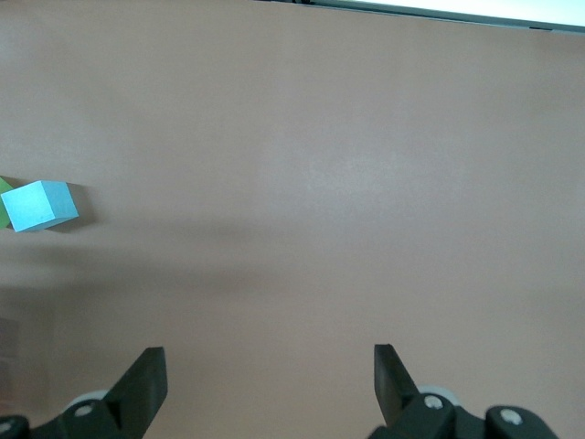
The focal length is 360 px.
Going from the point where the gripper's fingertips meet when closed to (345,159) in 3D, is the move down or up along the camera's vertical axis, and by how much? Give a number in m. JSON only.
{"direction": "up", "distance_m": 0.158}

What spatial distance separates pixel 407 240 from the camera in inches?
22.73

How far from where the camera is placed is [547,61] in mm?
560

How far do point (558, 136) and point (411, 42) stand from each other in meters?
0.284

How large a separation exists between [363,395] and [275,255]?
11.07 inches

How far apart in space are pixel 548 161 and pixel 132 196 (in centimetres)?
67.6

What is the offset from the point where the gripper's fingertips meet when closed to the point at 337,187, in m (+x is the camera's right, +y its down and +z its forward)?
(0.080, -0.113, 0.406)

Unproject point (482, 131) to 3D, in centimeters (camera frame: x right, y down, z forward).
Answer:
(30.2, -14.5, 56.7)

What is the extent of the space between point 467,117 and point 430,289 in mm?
285

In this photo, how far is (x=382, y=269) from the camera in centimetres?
58.0

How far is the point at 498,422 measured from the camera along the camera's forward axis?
94 millimetres

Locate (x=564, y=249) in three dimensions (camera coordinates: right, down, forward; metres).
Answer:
(0.448, 0.047, 0.582)

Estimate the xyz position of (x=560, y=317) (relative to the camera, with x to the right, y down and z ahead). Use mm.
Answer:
(449, 163, 591)

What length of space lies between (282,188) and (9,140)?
43.7 cm

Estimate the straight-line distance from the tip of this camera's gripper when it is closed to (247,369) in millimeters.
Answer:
468

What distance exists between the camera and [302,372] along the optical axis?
58.9cm

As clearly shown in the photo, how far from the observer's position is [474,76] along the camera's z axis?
56.1cm

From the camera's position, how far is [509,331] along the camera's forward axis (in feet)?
1.941

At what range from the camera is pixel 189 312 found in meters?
0.579

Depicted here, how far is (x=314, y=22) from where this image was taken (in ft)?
1.809

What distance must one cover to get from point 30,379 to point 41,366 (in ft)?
0.093

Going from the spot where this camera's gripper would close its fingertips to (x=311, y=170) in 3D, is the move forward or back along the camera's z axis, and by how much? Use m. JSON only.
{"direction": "forward", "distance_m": 0.403}
